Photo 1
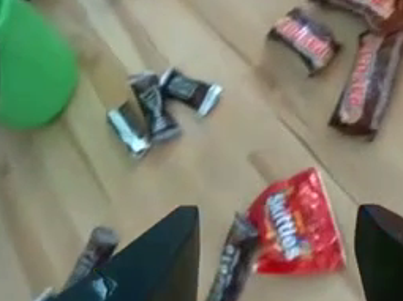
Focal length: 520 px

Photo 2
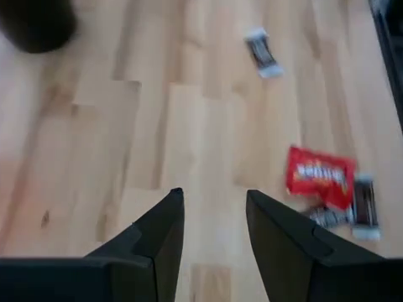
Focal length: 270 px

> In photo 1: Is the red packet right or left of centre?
right
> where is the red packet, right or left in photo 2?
right
